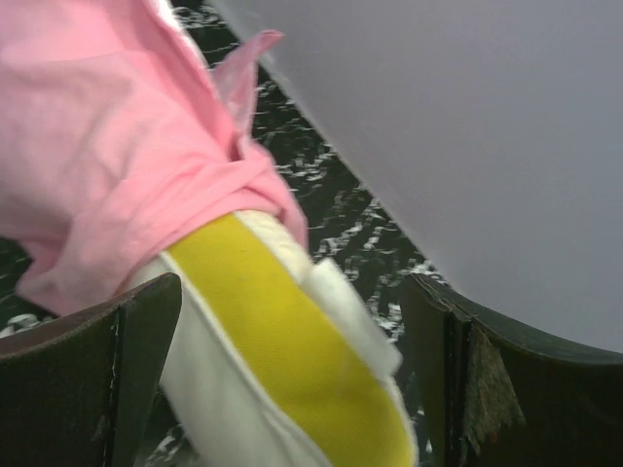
[request] what is distance of point [425, 297] to the camera
I need it in cm. Leave out the unit.
[reply] 12.1
[request] i need the depth for point [387, 213]
I need it in cm. Leave out the unit.
[reply] 65.6
[request] Which one is closer to the lens, point [599, 101] or point [491, 366], in this image?
[reply] point [491, 366]
